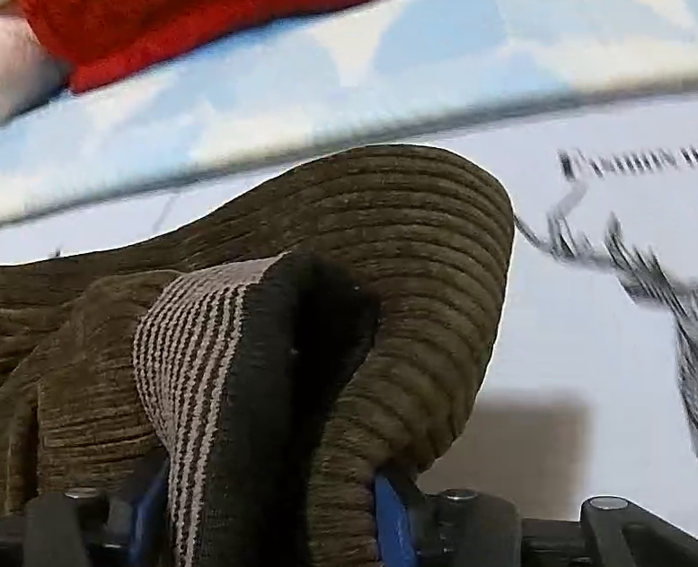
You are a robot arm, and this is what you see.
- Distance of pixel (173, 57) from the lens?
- 79.6 cm
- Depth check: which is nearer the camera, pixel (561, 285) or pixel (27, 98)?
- pixel (561, 285)
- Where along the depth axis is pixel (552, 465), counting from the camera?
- 27.6 cm
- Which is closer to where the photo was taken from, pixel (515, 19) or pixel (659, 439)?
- pixel (659, 439)
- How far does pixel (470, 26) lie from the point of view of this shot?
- 59.8 cm
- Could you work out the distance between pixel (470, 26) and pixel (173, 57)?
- 39.0 cm
